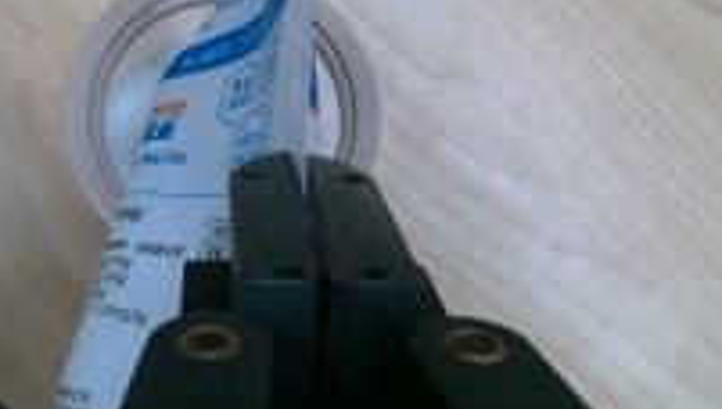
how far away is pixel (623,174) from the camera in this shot approx. 31.6 cm
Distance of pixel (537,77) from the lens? approx. 31.1 cm
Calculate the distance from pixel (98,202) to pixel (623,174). approx. 20.9 cm
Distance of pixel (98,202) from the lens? approx. 18.4 cm
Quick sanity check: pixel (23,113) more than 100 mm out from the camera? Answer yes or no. yes
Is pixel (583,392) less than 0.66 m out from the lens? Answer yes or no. yes
